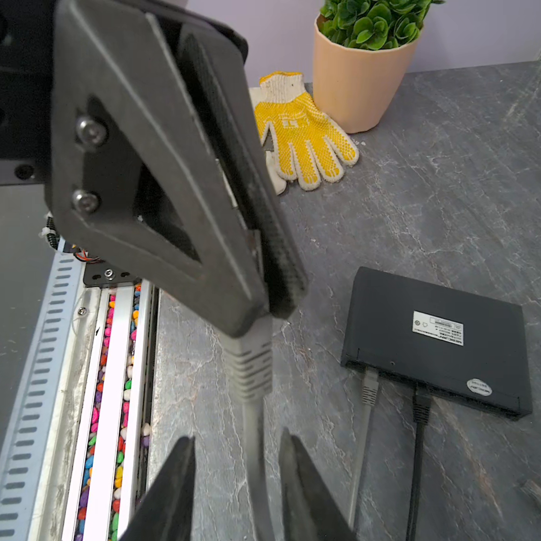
Measured in 3D, the distance from the grey plug near (249, 365) to the switch near (436, 338) is 29.7 cm.
Depth-wise, of the switch and the grey plug, the nearer is the grey plug.
Between the black lead near (418, 402) and the grey lead near (369, 388), the distance is 4.4 cm.
